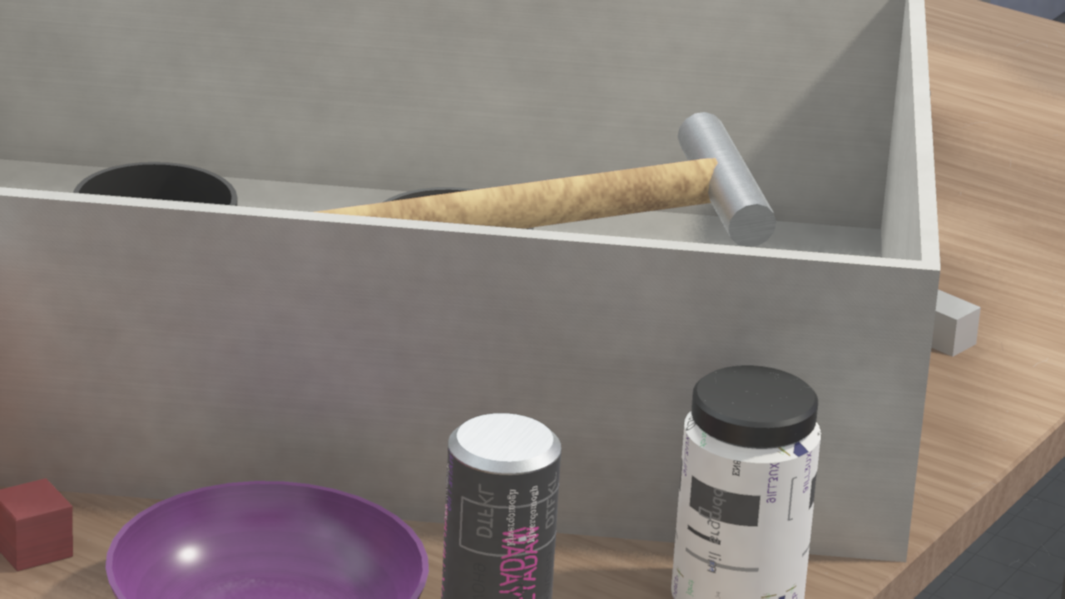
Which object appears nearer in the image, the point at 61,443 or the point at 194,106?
the point at 61,443

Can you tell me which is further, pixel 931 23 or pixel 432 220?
pixel 931 23

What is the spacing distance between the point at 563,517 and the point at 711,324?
5.43 inches

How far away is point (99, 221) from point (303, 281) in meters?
0.107

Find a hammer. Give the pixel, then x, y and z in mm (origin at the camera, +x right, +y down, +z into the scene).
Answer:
(611, 193), at (44, -58, 1876)

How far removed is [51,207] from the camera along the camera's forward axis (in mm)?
1725

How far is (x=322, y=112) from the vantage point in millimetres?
2120

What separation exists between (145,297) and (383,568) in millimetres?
186

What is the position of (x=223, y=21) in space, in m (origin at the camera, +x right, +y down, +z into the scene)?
(-0.189, -0.170, 2.097)

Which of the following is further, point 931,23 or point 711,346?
point 931,23

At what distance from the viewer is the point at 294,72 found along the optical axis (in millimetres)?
2109

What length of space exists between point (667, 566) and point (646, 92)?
1.393ft

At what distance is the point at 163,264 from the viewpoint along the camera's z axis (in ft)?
5.691

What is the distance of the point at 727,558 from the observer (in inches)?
66.40

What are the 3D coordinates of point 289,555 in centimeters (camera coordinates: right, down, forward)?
(-12.3, 13.0, 173.4)

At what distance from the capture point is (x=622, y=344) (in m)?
1.735

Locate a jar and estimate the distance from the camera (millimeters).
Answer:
(746,486), 1666 millimeters

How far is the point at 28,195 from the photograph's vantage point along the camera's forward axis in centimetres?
172.5

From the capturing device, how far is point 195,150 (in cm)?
213.9
